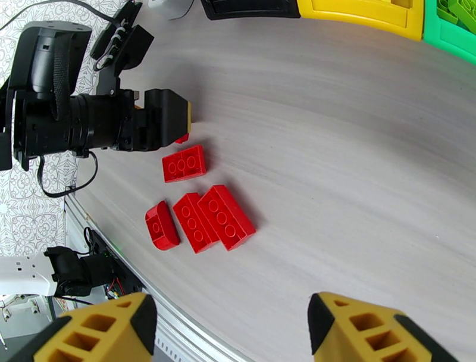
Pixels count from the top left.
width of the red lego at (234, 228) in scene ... 36 mm
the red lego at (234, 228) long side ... 66 mm
